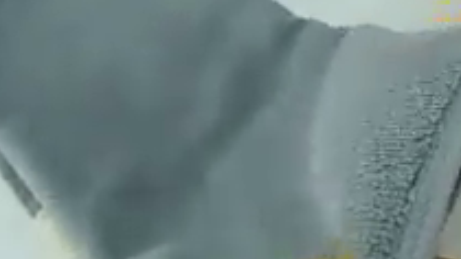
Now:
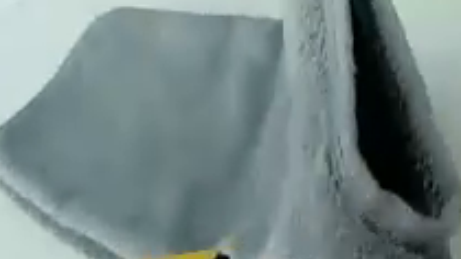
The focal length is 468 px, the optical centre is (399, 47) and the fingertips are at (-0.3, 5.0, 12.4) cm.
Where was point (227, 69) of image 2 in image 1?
[222, 43]
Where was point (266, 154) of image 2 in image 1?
[236, 171]
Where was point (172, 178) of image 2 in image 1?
[120, 148]
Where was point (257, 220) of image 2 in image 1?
[202, 245]
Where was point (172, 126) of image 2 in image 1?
[141, 84]
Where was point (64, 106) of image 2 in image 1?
[36, 1]
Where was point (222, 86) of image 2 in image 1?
[211, 63]
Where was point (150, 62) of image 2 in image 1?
out of view
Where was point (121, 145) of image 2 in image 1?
[80, 81]
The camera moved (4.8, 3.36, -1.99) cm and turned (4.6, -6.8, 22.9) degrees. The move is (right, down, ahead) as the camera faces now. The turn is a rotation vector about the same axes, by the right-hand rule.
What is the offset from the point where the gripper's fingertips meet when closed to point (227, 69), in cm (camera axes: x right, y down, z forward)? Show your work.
Match in image 1: (222, 43)
Lens distortion: small
Without the rotation = (222, 43) rotated by (-4.6, 6.8, -22.9) degrees = (300, 136)
Disparity in x = 300 - 227 = 73 px
Pixels from centre = 300 - 399 = -99 px
Depth = (focal length * move right - pixels from centre * move ahead) / disparity = (468 * 4.8 - (-99) * (-1.99)) / 73 = (2246.4 - 197.01) / 73 = 2049.39 / 73 = 28.1 cm
Right of the camera ~ -10.9 cm
Down from the camera ~ 1.4 cm
From the fingertips = (right, down, depth) - fingertips = (-10.9, 1.4, 28.1) - (-0.3, 5.0, 12.4) = (-10.6, -3.6, 15.7) cm
Is that point where the fingertips would close? no
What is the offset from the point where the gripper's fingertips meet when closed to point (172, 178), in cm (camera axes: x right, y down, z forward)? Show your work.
Match in image 1: (120, 148)
Lens distortion: large, but it mostly cancels out here
Without the rotation = (120, 148) rotated by (-4.6, 6.8, -22.9) degrees = (248, 269)
Disparity in y = 269 - 178 = 91 px
Pixels from centre = 269 - 47 = 222 px
Depth = (focal length * move down - pixels from centre * move ahead) / disparity = (468 * 3.36 - 222 * (-1.99)) / 91 = (1572.48 - (-441.78)) / 91 = 2014.26 / 91 = 22.1 cm
Right of the camera ~ -12.1 cm
Down from the camera ~ 7.0 cm
From the fingertips = (right, down, depth) - fingertips = (-12.1, 7.0, 22.1) - (-0.3, 5.0, 12.4) = (-11.8, 2.0, 9.7) cm
Is that point where the fingertips would close? no
